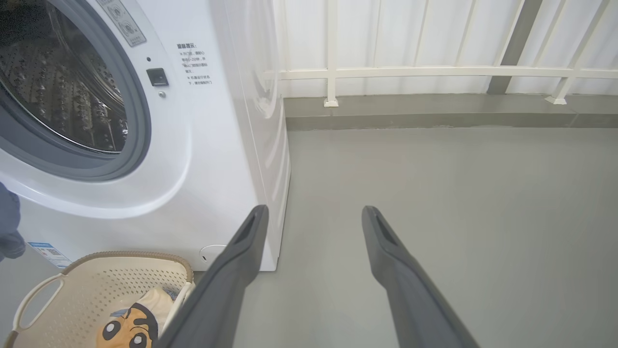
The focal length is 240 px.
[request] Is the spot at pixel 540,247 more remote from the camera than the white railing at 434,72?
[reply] Nope.
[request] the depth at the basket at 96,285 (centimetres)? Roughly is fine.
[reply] Close to 51 cm.
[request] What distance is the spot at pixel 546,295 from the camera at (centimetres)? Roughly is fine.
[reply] The camera is 50 cm from the spot at pixel 546,295.
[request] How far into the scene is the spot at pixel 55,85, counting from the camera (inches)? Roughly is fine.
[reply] Close to 19 in.
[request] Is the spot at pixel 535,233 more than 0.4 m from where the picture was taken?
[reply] Yep.
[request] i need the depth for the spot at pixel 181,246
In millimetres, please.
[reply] About 509 mm.
